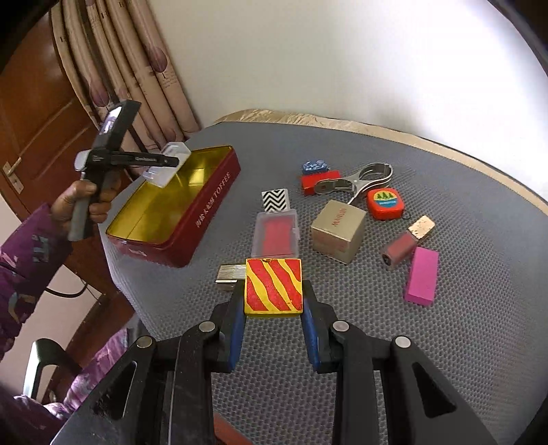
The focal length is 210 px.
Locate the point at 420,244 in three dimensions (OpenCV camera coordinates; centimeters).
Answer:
(15.7, 1.3, 18.1)

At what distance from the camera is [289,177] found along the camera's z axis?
1.012 ft

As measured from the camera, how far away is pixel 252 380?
14.3 centimetres

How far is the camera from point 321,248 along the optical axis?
0.647ft

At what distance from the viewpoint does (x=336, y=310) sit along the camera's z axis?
167mm

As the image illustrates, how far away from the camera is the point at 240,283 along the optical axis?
0.106 metres

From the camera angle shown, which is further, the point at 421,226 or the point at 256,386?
the point at 421,226

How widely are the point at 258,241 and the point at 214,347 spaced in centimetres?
16.9

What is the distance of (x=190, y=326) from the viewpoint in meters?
0.187

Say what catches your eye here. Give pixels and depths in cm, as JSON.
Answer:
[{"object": "striped block", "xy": [273, 287], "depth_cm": 9.9}]

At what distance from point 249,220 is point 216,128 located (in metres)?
0.461

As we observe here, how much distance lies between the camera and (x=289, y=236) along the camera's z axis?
8.87 inches

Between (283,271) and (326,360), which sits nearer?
(326,360)

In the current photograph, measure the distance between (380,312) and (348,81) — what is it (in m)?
0.456

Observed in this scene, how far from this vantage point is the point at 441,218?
19.2cm

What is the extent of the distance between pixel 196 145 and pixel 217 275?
1.459ft

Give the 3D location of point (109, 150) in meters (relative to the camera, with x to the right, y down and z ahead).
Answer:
(-0.213, -0.109, 0.197)

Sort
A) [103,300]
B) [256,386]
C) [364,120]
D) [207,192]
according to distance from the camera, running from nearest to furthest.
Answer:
[256,386] → [207,192] → [364,120] → [103,300]
